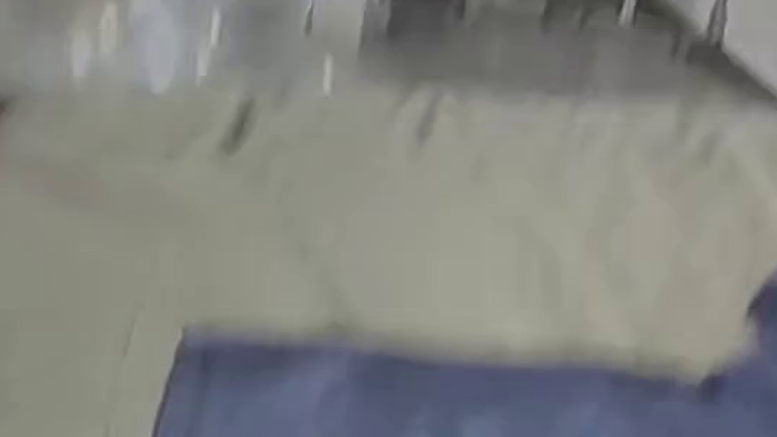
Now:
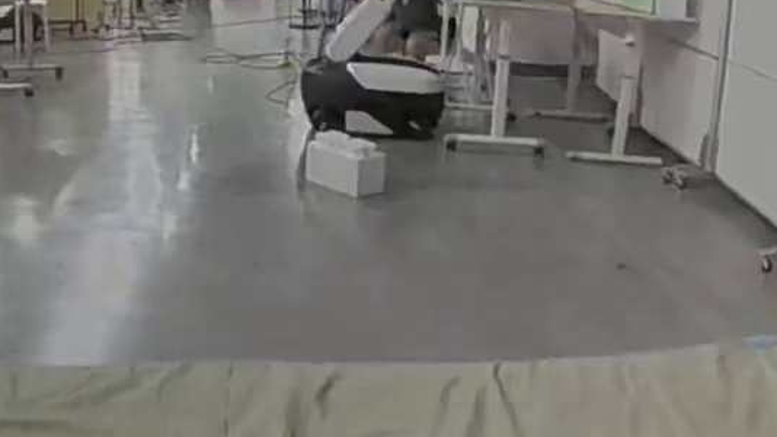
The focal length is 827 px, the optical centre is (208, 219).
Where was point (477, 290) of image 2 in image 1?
hidden
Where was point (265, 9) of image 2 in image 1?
out of view
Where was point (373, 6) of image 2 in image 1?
out of view
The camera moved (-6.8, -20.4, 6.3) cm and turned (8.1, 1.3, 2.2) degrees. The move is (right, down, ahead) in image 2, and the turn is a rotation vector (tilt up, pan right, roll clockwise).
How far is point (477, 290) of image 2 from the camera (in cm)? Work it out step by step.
In image 1: hidden, so can't triangulate
Depth by eye ~ 234.0 cm
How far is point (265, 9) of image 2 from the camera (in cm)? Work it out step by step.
In image 1: out of view, so can't triangulate
Depth by eye ~ 646.8 cm
